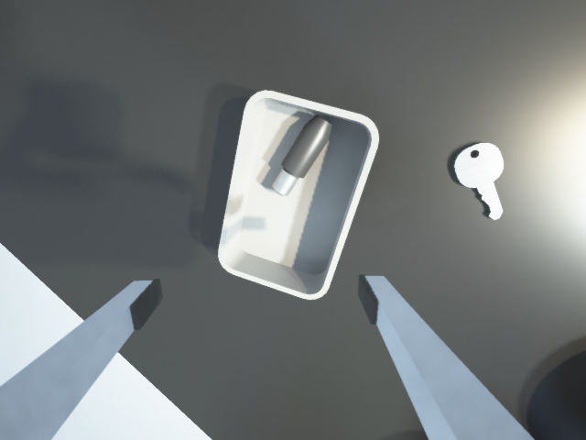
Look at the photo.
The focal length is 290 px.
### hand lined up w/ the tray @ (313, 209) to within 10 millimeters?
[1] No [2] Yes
1

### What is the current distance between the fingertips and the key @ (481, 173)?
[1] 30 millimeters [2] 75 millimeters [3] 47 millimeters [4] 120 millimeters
4

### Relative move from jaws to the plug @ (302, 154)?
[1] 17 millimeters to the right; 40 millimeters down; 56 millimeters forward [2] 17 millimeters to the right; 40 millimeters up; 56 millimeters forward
2

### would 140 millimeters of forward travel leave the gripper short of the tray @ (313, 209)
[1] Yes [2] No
2

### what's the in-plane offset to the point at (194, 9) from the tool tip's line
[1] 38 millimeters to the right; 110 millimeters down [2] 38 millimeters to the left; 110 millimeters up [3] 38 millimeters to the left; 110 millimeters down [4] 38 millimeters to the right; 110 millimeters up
2

